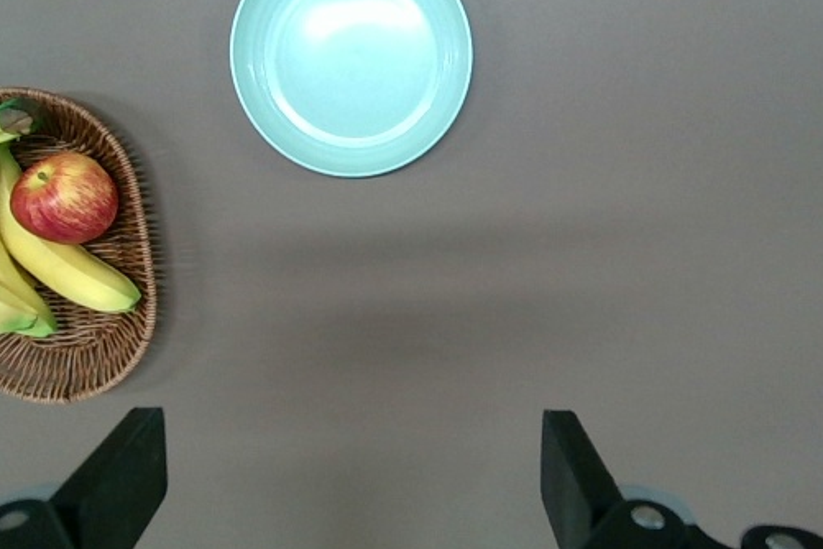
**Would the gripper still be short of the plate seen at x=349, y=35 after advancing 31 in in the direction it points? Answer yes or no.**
No

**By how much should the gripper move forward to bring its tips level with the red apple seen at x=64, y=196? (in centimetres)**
Approx. 33.1 cm.

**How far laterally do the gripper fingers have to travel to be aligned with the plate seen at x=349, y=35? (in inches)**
Probably 1.2 in left.

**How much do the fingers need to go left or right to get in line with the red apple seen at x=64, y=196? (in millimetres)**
248 mm left, roughly.

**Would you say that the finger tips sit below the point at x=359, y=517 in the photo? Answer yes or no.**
No.

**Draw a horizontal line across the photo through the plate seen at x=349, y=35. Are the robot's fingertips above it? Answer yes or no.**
No.

